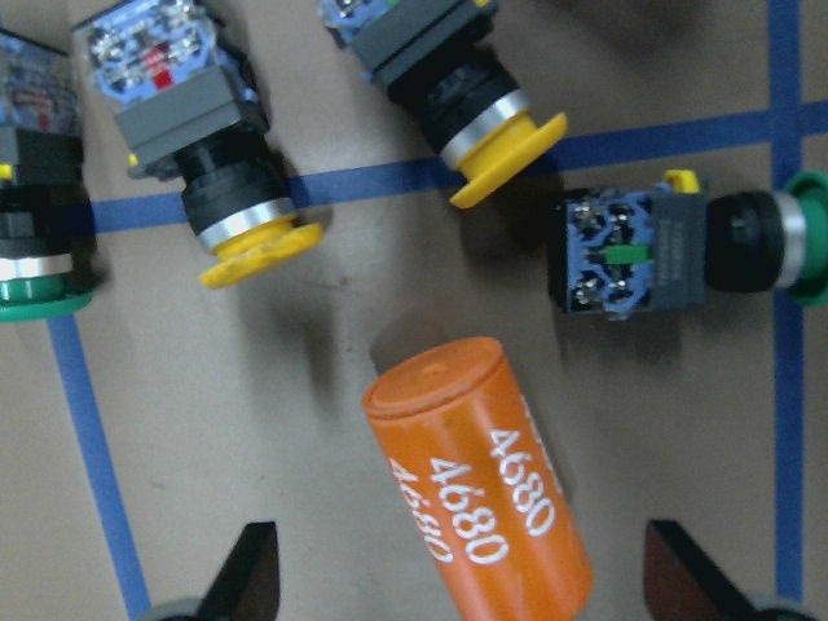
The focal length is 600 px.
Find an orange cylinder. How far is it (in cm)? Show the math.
Pixel: (449, 417)
Edge pixels: (416, 520), (550, 463)
Span in the image = sqrt((550 - 416)^2 + (520 - 463)^2) = 146 px
True span: about 4.2 cm
Depth = focal length * true span / span in the image = 600 * 4.2 / 146 = 17.3 cm
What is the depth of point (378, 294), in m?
0.20
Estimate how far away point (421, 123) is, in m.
0.16
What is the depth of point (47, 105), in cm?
16.8
